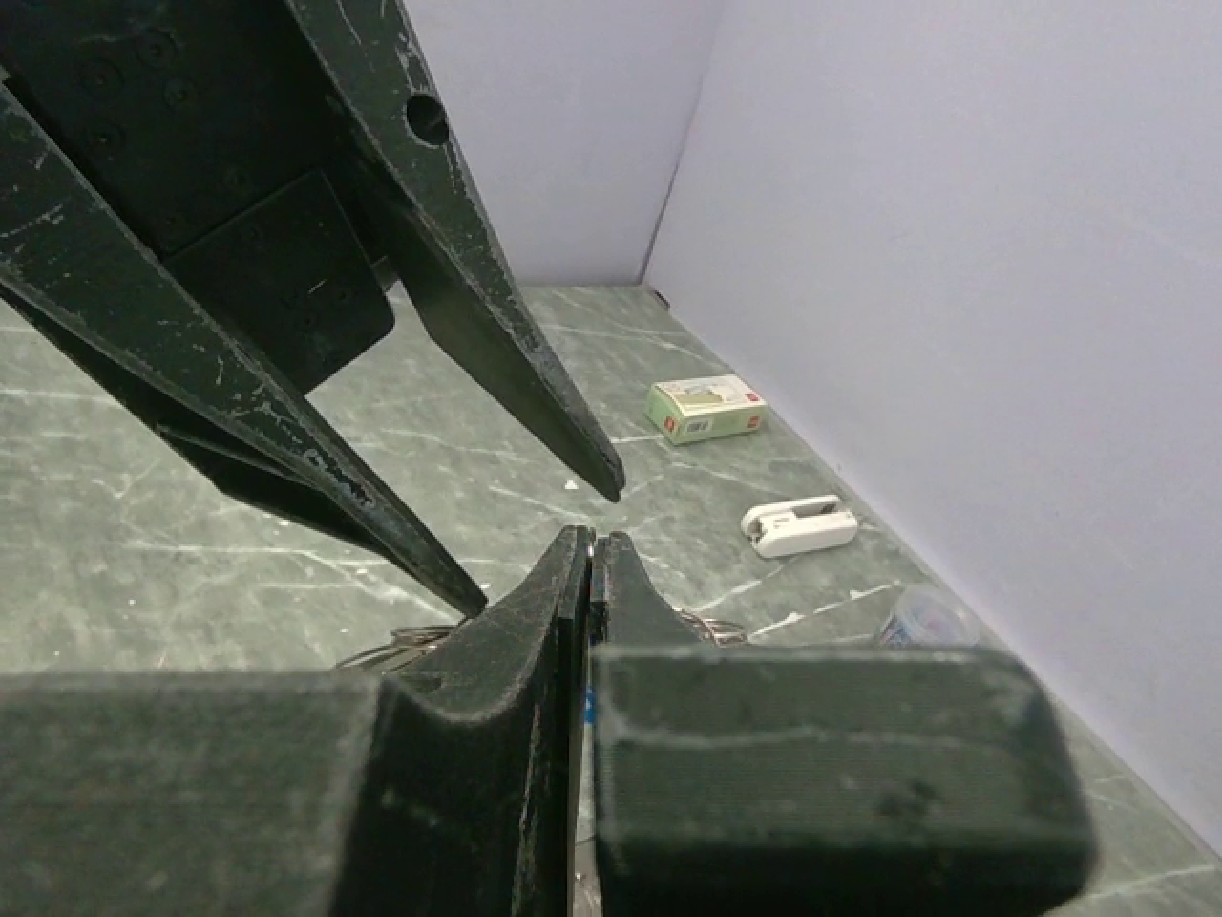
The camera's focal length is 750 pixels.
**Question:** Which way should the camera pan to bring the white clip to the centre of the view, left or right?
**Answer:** right

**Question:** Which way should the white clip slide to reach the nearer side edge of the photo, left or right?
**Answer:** right

